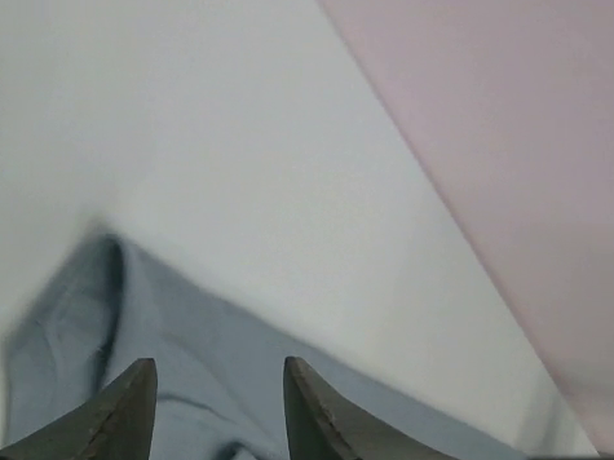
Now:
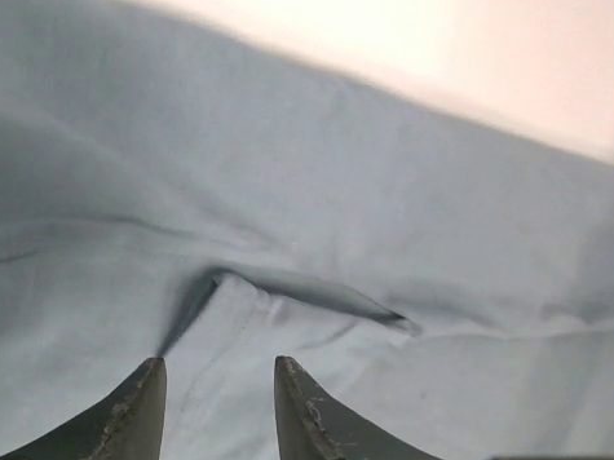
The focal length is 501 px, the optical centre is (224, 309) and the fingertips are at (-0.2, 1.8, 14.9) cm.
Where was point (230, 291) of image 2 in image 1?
[241, 458]
